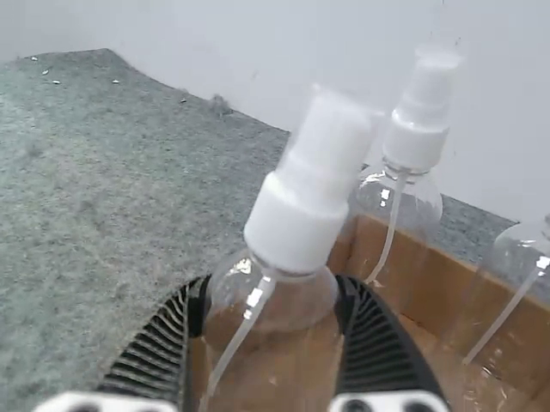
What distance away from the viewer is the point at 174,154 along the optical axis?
37.1 centimetres

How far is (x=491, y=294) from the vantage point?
192 millimetres

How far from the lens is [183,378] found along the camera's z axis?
8.1 cm

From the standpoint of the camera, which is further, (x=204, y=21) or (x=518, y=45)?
(x=204, y=21)

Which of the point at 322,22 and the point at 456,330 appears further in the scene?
the point at 322,22

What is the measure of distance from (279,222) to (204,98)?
1.476 ft

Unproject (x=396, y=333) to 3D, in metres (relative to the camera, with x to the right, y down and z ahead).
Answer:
(0.027, 0.031, 0.094)

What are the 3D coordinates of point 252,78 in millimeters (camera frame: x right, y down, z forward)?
(-37, -149, 449)

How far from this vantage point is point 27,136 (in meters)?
0.365

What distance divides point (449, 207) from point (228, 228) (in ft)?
0.678

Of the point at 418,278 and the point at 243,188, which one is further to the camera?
the point at 243,188

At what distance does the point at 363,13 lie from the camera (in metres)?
0.352

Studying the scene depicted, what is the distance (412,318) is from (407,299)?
0.013m

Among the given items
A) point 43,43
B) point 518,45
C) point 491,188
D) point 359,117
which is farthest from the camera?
point 43,43

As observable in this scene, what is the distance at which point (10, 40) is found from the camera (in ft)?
2.375

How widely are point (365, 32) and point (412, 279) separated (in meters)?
0.246

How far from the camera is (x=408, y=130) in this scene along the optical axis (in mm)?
148

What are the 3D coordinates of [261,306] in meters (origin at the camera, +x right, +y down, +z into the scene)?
(-0.006, 0.025, 0.098)

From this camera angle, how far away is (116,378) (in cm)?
7.7

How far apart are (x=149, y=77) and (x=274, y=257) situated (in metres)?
0.523

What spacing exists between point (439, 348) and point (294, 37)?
1.052 feet

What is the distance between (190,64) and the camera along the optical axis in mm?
494

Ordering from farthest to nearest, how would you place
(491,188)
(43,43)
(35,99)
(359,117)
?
(43,43)
(35,99)
(491,188)
(359,117)
